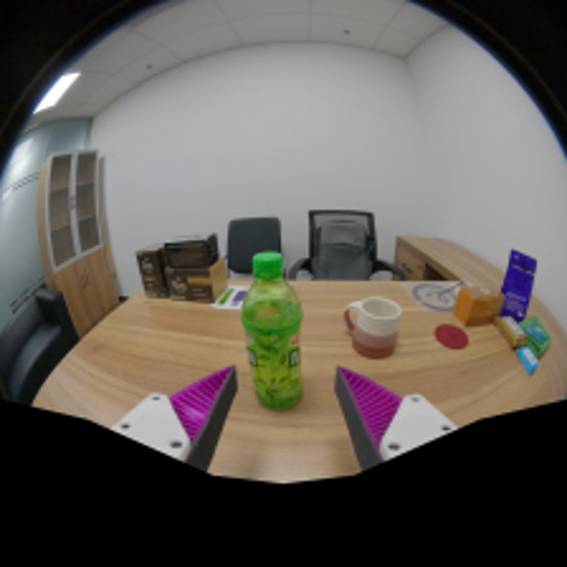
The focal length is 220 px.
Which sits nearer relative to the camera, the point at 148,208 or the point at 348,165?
the point at 348,165

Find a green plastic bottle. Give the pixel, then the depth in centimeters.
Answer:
[272, 335], 21.1 centimeters

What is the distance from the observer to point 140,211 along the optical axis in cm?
169.2

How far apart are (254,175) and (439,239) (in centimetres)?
141.5

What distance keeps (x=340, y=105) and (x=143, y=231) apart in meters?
2.05

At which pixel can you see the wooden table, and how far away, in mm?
[153,355], 355 mm

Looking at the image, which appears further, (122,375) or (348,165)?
(348,165)

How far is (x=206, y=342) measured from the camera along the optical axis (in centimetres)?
39.9

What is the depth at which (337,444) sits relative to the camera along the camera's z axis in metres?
0.20

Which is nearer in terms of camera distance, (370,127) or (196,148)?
(370,127)

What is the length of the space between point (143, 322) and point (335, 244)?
988mm

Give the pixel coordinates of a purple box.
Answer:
(520, 279)

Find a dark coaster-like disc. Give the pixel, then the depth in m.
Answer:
[451, 337], 0.345 m

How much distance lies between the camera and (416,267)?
100.4 centimetres

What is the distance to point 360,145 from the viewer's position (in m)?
1.34

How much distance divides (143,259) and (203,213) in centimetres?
125.0

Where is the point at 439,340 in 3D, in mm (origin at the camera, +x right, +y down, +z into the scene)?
(306, 115, 348)

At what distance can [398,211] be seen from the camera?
1.50 metres

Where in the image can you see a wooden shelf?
[77,229]

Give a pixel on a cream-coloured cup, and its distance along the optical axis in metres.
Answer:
(375, 322), 0.315 metres

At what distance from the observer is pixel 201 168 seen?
151.6 cm

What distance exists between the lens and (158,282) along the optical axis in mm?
562

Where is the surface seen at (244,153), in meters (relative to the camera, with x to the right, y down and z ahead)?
(-0.307, -0.976, 1.449)
